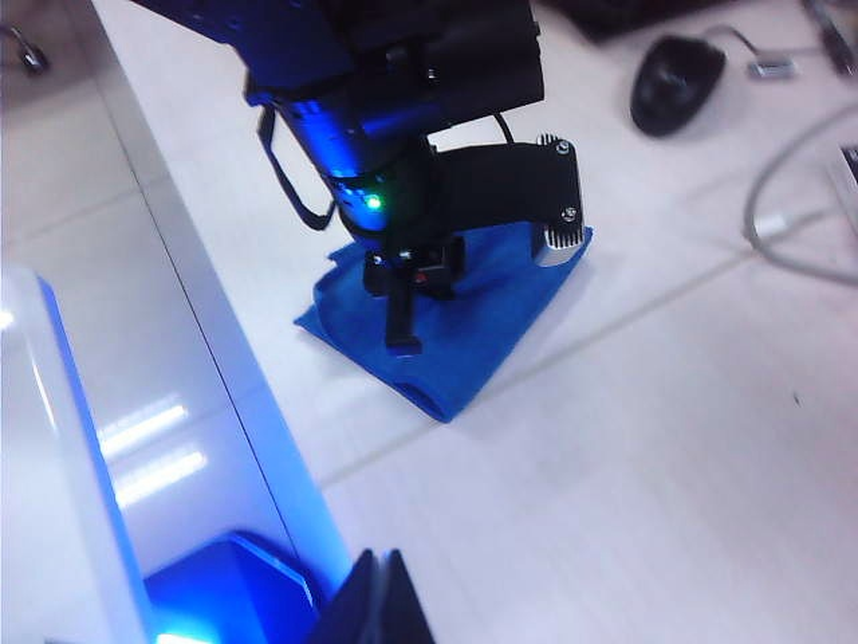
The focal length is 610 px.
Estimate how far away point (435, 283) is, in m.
0.341
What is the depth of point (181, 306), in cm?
127.4
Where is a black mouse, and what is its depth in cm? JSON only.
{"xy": [679, 81], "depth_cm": 47.1}
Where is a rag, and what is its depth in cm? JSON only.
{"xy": [469, 336], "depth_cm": 40.3}
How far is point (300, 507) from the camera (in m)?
1.083
